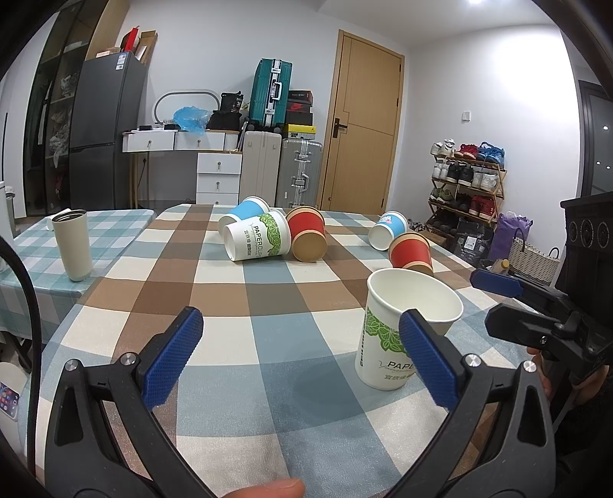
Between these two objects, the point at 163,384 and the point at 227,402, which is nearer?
the point at 163,384

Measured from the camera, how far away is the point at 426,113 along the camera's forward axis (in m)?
2.311

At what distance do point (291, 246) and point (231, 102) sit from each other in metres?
1.773

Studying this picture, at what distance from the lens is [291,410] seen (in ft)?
0.457

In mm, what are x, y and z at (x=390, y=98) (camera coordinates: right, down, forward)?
(1178, -1923, 2546)

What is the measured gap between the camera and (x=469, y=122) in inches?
68.54

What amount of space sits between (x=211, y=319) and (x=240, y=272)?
0.353 feet

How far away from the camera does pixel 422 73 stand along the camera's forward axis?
2.244 metres

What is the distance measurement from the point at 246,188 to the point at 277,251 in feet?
5.316

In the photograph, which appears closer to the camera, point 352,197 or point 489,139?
point 489,139

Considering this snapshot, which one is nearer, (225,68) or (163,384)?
(163,384)

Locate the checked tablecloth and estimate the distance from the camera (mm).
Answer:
(268, 291), 286 mm

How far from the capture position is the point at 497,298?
0.303 m

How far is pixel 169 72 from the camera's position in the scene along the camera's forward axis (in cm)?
162.6

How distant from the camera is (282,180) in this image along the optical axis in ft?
6.285

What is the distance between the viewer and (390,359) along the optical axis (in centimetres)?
14.3

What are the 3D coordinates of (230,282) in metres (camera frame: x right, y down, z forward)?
(-0.093, 0.051, 0.295)

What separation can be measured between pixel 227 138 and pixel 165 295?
1763 mm

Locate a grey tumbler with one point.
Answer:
(73, 245)

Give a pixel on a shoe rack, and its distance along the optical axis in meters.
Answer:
(466,184), 1.560 meters

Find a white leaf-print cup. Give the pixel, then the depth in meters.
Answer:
[259,241], 0.336 meters
